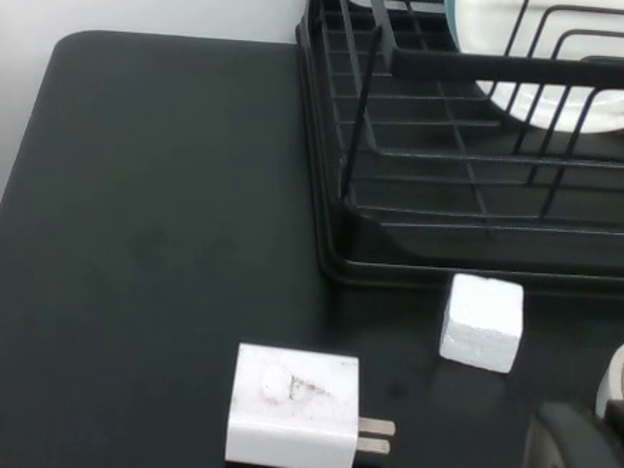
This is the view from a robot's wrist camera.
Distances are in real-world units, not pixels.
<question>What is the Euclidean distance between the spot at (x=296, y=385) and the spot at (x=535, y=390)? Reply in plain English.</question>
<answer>I get 12.6 cm.</answer>
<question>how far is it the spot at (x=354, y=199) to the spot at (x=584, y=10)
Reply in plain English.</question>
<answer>approx 22.0 cm</answer>
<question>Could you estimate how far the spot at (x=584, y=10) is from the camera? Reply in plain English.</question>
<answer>57.1 cm or so.</answer>
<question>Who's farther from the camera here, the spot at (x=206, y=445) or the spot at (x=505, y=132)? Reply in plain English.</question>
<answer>The spot at (x=505, y=132) sits farther back.</answer>
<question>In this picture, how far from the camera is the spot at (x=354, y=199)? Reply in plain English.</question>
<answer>Maybe 47.0 cm.</answer>
